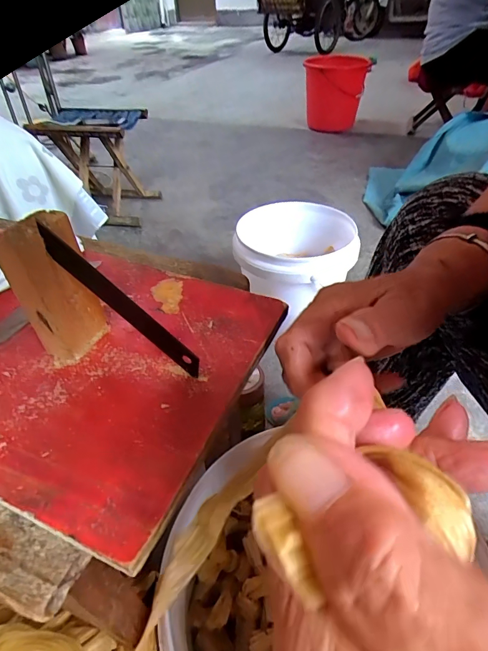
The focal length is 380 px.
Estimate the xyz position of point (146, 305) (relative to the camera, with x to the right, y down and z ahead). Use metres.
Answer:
(-0.063, -0.013, 0.249)

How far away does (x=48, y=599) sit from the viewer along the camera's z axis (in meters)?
0.144

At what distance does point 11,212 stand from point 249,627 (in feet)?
1.811

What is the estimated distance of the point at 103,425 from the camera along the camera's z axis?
184mm

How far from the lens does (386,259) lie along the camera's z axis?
1.384 ft

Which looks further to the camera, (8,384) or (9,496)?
(8,384)

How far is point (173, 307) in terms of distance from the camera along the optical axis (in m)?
0.248

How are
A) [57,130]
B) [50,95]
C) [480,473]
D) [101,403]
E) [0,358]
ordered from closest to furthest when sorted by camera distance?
[480,473], [101,403], [0,358], [57,130], [50,95]

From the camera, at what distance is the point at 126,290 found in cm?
26.1

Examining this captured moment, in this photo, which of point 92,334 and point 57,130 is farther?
point 57,130

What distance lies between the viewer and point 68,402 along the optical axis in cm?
19.4

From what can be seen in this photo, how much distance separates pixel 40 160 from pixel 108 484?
0.503 m

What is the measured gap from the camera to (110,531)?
0.488ft

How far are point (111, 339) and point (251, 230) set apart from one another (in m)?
0.651

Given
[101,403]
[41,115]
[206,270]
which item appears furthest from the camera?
[41,115]

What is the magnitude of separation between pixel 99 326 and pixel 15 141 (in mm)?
402

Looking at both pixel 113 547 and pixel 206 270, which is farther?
pixel 206 270

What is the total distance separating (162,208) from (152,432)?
125.3cm

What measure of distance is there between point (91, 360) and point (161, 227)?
109.0cm

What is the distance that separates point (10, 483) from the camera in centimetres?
16.4

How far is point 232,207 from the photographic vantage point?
131.0cm

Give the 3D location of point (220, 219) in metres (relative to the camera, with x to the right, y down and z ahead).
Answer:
(-0.079, -0.355, 1.288)

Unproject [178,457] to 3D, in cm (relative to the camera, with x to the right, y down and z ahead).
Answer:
(-2.9, 5.8, 17.0)
